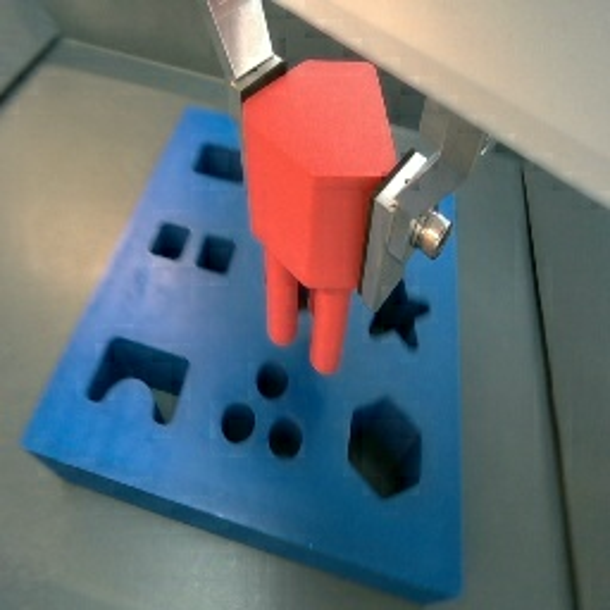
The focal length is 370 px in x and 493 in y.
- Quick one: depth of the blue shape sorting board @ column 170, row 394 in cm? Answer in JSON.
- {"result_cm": 25}
